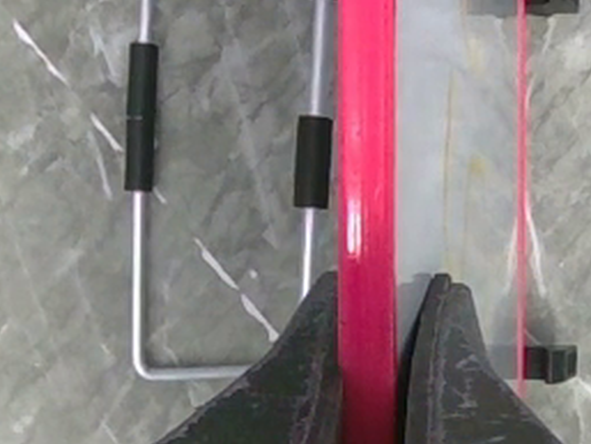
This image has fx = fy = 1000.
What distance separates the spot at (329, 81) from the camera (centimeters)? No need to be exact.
39 cm
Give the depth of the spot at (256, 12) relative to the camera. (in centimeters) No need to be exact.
38 cm
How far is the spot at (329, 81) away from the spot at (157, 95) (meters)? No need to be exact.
0.07 m
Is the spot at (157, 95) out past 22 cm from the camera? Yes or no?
yes
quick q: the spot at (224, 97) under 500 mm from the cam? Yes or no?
yes
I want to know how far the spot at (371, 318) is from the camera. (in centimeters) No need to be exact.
10 cm
